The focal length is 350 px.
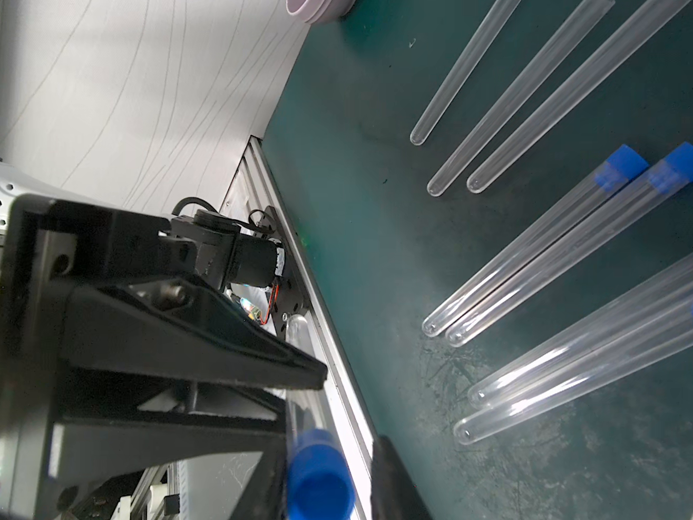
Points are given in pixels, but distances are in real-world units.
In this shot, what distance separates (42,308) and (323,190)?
35.5 centimetres

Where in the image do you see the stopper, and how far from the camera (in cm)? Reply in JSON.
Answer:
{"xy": [319, 490], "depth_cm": 8.0}

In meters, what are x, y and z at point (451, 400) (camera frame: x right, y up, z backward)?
(0.072, -0.091, -0.255)

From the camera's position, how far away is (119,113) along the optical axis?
556 millimetres

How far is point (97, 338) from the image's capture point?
0.10 m

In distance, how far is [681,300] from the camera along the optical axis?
17.5 centimetres

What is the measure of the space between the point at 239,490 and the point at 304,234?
320mm

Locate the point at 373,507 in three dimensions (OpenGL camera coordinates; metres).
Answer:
(0.005, -0.047, -0.073)

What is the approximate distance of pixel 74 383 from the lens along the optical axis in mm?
104

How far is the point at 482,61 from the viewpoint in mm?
289

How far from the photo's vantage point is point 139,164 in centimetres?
61.6

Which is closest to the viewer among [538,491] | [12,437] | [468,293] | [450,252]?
[12,437]

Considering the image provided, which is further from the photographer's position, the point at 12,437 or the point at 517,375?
the point at 517,375

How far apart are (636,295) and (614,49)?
0.14 m

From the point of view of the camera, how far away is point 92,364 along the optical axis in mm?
100

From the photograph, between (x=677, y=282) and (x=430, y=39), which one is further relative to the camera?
(x=430, y=39)

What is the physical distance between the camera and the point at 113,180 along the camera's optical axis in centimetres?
61.7

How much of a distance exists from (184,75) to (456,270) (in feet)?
1.75
